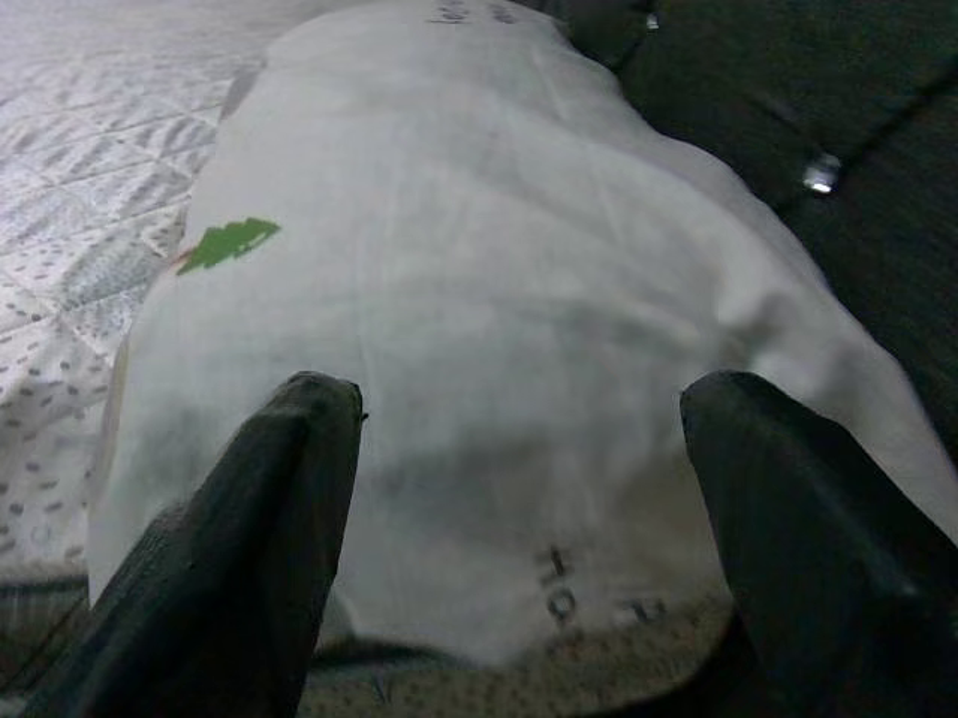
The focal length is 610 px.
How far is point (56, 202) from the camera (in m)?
0.548
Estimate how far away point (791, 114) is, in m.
0.315
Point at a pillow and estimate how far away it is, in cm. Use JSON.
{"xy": [440, 220], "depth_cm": 25.6}
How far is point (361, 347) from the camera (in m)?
0.234
